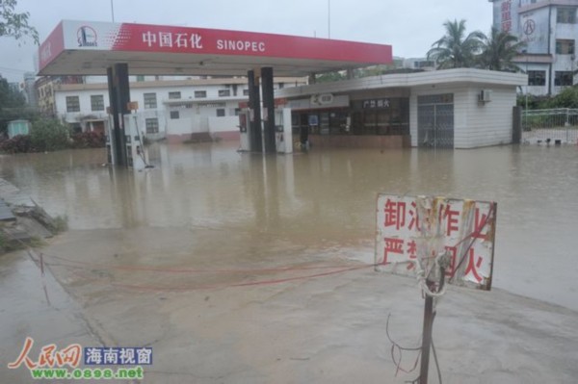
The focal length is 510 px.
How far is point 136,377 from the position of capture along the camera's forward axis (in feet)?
10.6

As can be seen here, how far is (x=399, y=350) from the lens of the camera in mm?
3504

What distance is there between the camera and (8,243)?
6766 millimetres

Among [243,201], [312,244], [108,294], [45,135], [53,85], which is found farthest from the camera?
[53,85]

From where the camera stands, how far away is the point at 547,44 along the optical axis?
2055 inches

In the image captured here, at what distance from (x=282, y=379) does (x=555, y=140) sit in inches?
942

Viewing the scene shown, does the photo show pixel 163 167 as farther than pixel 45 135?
No

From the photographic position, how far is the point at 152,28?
16.8 meters

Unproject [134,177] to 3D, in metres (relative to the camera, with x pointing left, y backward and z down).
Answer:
(5.01, -16.55, -0.47)

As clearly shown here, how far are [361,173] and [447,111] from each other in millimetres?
9852

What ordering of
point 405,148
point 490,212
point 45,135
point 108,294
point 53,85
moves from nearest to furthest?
point 490,212
point 108,294
point 405,148
point 45,135
point 53,85

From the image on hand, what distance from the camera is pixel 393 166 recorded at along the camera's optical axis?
52.5ft

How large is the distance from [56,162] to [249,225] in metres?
19.9

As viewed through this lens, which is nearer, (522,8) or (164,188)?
(164,188)

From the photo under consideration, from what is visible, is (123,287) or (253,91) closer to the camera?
(123,287)

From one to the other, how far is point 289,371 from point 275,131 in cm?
2070

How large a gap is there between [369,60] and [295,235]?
16.6m

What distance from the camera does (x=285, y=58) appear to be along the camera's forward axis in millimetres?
20234

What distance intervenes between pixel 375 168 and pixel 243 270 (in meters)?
10.5

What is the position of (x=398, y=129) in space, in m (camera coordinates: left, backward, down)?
(-5.22, -24.34, -2.99)

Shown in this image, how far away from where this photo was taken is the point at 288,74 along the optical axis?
2823 cm

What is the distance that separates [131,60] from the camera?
19.1m

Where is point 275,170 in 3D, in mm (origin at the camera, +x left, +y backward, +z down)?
(453, -16562, -688)
